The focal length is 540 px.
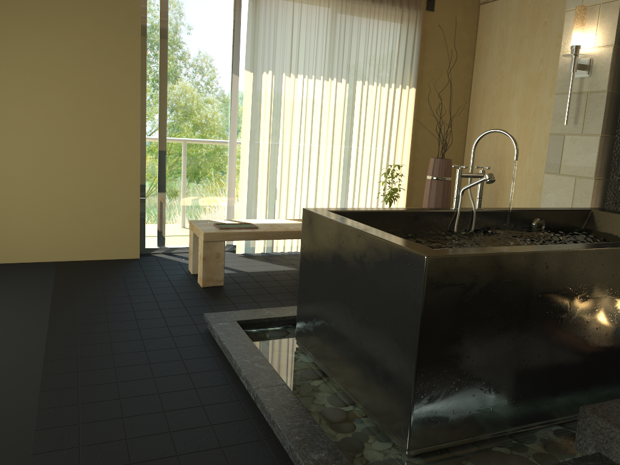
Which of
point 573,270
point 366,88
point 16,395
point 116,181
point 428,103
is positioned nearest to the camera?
point 573,270

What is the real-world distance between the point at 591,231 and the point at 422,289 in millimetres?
2012

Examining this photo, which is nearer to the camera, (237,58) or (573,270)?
(573,270)

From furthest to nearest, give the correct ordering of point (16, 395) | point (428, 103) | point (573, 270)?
1. point (428, 103)
2. point (16, 395)
3. point (573, 270)

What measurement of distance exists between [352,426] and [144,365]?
1.05m

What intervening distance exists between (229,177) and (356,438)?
3.26 metres

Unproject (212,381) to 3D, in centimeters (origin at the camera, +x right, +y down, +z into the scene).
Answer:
(-44, 71, 242)

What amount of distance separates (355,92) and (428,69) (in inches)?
34.8

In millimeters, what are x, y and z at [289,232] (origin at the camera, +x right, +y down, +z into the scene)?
(-151, 63, 4005)

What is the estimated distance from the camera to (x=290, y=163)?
488cm

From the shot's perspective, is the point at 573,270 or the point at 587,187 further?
the point at 587,187

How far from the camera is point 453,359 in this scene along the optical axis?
189 centimetres

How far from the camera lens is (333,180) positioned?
507 centimetres

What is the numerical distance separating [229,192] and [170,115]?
847mm

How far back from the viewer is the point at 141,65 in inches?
174

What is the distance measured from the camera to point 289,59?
4702 millimetres

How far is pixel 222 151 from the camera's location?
4830 mm

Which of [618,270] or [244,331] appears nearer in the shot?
[618,270]

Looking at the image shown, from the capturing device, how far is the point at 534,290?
1.98 m

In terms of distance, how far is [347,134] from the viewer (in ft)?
16.6

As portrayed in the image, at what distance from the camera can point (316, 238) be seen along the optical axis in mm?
2573

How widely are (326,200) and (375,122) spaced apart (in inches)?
34.6

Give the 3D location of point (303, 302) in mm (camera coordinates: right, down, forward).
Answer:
(-35, 398, 2737)
